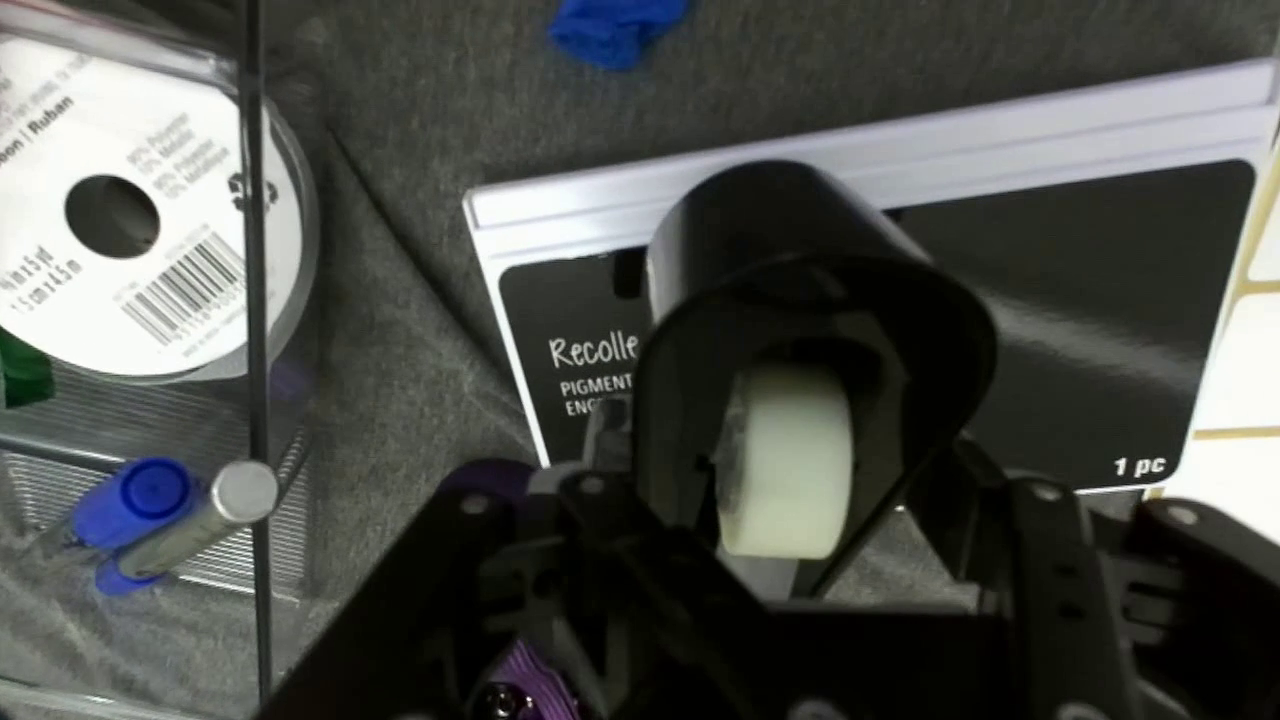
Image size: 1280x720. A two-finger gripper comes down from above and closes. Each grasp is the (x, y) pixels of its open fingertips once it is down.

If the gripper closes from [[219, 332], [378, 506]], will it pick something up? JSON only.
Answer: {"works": false, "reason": "off_balance"}

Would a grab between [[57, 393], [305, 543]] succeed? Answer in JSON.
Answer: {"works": true}

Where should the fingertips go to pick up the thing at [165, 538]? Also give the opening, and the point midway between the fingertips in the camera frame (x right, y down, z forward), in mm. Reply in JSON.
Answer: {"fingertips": [[68, 451], [218, 563]], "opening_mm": 52, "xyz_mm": [-146, 43, 218]}

